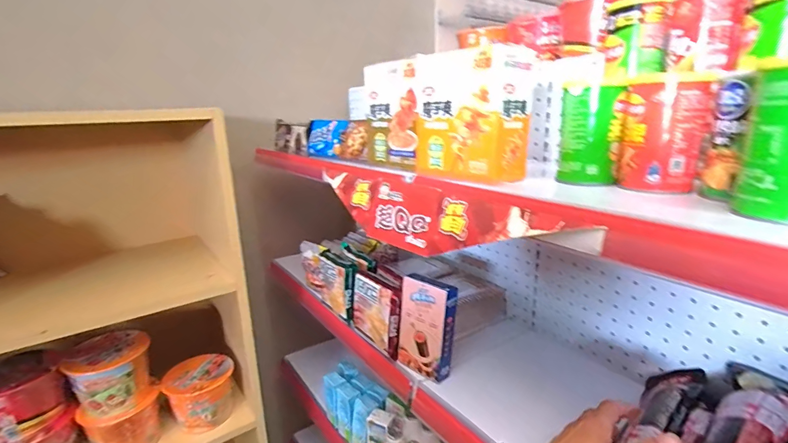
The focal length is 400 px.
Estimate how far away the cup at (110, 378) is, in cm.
75.1
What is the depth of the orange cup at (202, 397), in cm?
83.6
